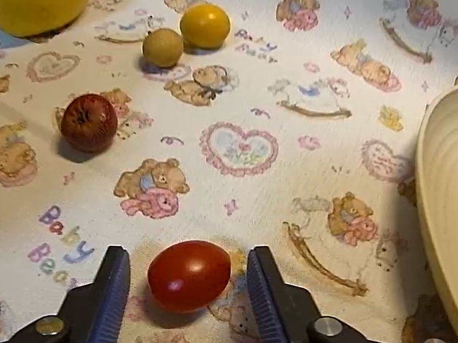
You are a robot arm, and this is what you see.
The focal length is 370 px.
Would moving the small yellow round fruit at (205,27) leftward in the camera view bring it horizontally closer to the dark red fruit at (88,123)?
yes

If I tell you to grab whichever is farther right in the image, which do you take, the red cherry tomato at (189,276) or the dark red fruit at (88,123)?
the red cherry tomato

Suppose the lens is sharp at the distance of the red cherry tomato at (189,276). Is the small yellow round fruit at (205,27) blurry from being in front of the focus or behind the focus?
behind the focus

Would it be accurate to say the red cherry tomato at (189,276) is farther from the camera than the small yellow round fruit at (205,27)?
no

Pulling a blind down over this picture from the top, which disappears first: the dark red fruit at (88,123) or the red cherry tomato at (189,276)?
the dark red fruit

